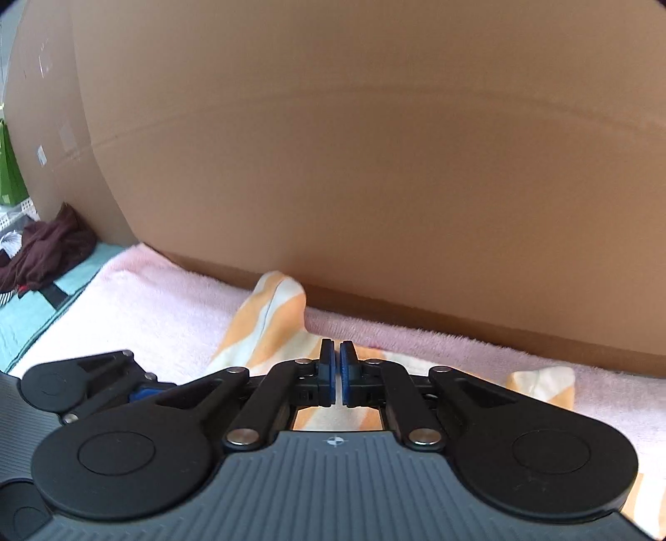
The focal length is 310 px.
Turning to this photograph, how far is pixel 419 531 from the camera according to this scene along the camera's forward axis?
3.1 cm

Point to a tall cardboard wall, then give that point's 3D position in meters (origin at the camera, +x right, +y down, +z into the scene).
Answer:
(375,166), at (0.016, -0.046, 0.133)

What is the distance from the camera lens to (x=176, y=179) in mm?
206

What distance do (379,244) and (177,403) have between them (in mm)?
125

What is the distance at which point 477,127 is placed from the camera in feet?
0.328

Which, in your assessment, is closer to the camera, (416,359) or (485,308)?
(485,308)

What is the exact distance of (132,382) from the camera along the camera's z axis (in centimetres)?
14.8

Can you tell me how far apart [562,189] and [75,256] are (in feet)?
1.936

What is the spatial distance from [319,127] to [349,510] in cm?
14.0

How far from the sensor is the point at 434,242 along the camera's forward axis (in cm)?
14.7

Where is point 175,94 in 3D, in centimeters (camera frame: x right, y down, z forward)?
(-10.2, -11.0, 15.0)

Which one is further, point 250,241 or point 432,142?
point 250,241

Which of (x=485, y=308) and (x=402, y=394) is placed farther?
(x=485, y=308)

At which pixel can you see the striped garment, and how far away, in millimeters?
[267,325], 199 millimeters

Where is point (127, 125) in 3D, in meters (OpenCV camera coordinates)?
(-0.170, -0.117, 0.185)

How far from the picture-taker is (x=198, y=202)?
213 millimetres

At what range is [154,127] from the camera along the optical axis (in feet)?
0.579

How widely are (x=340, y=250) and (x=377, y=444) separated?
134mm

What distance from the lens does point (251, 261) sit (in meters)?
0.235

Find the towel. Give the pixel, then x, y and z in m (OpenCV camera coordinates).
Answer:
(167, 299), at (-0.175, 0.030, 0.278)

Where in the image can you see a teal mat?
[25,321]
